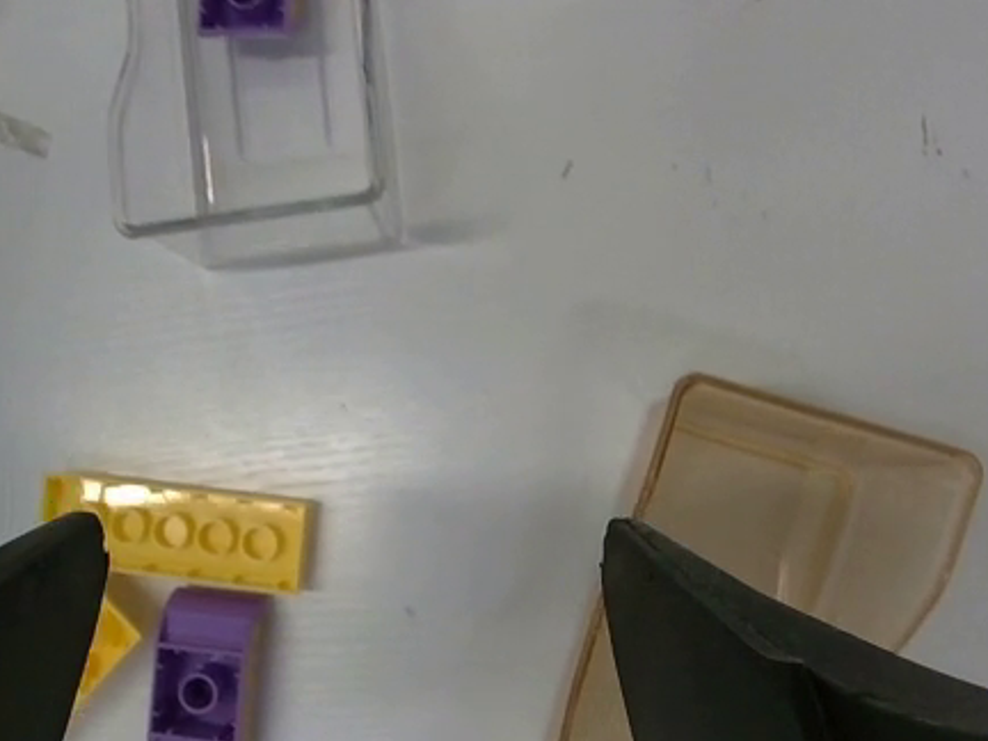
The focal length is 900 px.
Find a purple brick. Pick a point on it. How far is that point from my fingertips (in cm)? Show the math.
Where the fingertips would meet: at (348, 538), depth ~ 14.9 cm
Purple brick: at (204, 698), depth ~ 30.2 cm
Forward = object depth - fingertip depth = 30.2 - 14.9 = 15.3 cm
Right of the fingertips ~ -5.5 cm
Down from the fingertips ~ 7.4 cm
Total distance = sqrt(forward**2 + right**2 + down**2) = sqrt(15.3**2 + (-5.5)**2 + 7.4**2) = 17.9 cm
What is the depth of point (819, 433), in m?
0.257
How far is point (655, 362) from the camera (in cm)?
30.1
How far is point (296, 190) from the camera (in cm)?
31.9
